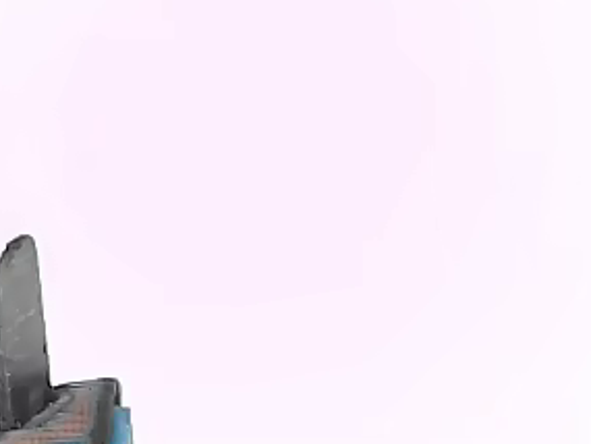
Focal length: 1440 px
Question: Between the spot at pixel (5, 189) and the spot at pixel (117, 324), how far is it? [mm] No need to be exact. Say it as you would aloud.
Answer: forty-seven millimetres

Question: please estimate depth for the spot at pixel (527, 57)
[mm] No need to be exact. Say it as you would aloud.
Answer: three hundred sixty millimetres

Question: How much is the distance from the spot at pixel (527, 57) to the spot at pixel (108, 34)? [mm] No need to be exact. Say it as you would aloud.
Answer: one hundred ten millimetres

